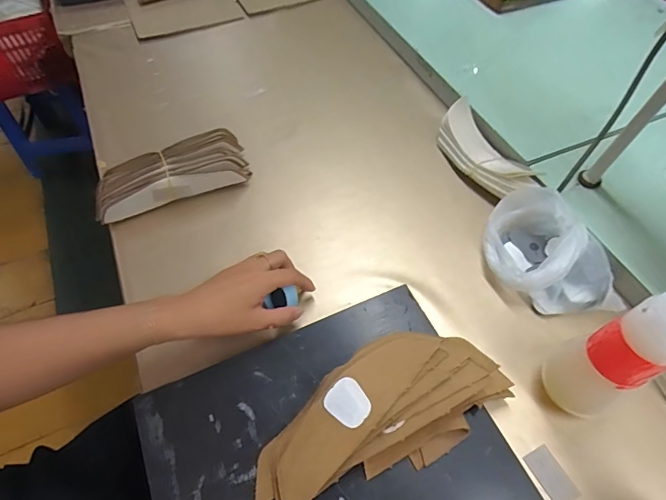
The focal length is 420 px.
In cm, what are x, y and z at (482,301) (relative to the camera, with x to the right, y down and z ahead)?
(17.5, 6.0, 49.9)

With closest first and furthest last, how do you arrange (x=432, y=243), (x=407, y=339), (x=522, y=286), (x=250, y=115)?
(x=407, y=339), (x=522, y=286), (x=432, y=243), (x=250, y=115)

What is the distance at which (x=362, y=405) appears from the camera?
14.22 inches

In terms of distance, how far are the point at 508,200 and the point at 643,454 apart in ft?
0.950

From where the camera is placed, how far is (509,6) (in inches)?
30.21

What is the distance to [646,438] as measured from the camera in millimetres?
417

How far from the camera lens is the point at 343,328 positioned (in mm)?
447

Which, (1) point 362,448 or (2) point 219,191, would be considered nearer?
(1) point 362,448

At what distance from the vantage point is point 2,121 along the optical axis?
1.369 meters

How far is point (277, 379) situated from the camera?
41.6 cm

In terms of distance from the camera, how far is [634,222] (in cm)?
53.7

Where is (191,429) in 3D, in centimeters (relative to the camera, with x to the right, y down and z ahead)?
(-13.1, 16.5, 39.0)

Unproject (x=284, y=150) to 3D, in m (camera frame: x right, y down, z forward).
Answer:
(-0.072, -0.149, 0.629)

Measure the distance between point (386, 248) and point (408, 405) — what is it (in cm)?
21.5

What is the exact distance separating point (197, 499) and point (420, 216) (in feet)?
1.347

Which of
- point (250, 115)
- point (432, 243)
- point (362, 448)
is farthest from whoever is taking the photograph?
point (250, 115)

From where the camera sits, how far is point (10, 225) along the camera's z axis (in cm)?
155.3

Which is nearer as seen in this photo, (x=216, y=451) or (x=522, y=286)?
(x=216, y=451)

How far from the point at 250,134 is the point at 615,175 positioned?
0.510m

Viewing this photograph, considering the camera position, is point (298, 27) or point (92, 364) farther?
point (298, 27)

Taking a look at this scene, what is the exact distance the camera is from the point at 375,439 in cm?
36.3

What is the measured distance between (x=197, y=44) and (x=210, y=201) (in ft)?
1.274

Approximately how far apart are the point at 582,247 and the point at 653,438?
195 millimetres
